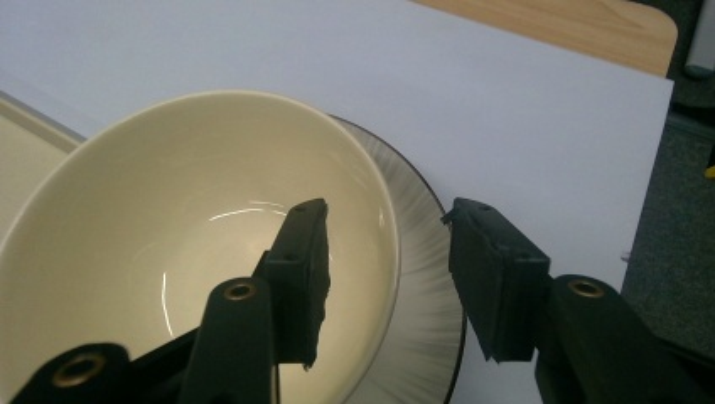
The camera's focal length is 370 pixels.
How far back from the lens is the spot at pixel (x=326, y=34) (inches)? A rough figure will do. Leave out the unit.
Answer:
10
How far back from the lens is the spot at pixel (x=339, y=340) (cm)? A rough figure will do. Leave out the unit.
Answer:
15
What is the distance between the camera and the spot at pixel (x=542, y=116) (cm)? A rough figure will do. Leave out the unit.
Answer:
21
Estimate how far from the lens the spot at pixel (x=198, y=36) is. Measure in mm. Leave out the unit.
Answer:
258
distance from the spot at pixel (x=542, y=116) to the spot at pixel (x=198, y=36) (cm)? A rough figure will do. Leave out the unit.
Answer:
23
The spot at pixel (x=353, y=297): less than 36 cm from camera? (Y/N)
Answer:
Y
